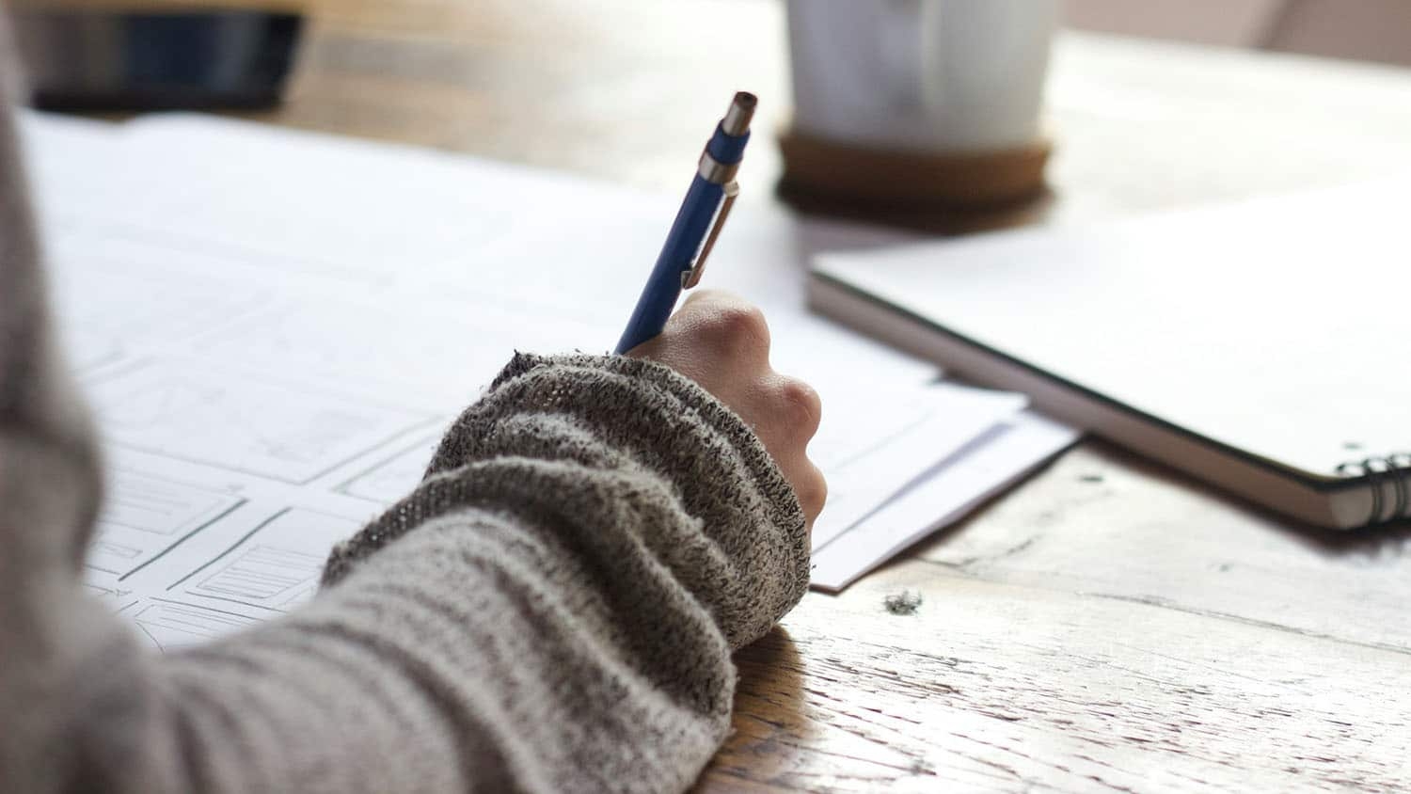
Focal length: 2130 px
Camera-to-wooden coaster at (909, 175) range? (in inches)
Roughly 37.9 inches.

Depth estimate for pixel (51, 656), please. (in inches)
Roughly 15.9 inches.

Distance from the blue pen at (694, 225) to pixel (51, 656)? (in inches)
Roughly 9.3 inches.

